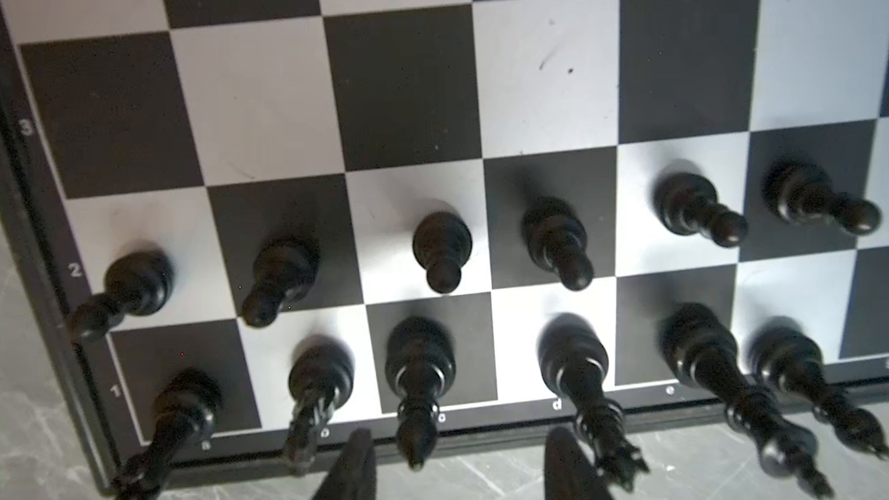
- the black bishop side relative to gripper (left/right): Left.
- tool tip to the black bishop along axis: 0.028 m.
